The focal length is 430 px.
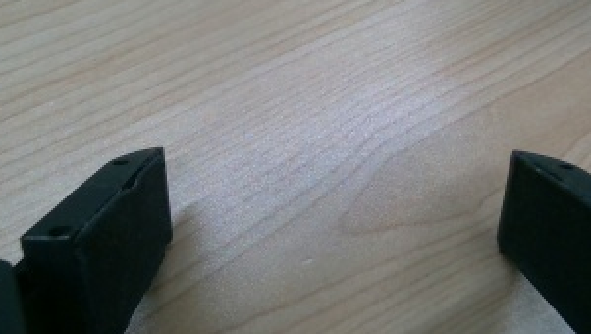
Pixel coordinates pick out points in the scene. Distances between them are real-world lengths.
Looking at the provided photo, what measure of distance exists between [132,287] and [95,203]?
17 mm

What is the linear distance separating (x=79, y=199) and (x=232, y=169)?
0.151 feet

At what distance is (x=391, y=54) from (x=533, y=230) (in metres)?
0.068

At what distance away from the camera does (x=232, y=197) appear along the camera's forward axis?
0.107 m

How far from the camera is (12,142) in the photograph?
0.114 meters

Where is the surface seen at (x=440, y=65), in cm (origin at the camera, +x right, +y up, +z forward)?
(4.3, 3.0, 12.6)

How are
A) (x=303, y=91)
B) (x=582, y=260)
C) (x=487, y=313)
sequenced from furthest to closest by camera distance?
1. (x=303, y=91)
2. (x=487, y=313)
3. (x=582, y=260)

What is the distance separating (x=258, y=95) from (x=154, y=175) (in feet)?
0.155

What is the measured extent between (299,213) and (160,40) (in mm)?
70

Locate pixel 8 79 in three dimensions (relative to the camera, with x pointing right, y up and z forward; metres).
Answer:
(-0.084, 0.026, 0.123)

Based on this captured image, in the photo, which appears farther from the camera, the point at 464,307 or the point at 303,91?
the point at 303,91

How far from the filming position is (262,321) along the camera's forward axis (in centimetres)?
9.5

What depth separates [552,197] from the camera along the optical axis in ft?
0.246

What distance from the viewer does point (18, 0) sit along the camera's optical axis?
137 mm

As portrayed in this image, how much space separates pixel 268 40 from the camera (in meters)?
0.130

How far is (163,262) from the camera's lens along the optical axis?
100 millimetres

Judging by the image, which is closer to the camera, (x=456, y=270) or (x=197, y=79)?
(x=456, y=270)

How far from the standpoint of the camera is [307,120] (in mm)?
117

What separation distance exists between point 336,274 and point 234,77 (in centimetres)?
6.3

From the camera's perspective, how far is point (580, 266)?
0.070 m

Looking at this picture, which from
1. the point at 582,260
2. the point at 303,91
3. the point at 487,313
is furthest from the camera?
the point at 303,91

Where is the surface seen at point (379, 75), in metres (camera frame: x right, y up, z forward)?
(0.025, 0.027, 0.124)

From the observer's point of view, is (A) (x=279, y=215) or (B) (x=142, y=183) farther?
(A) (x=279, y=215)
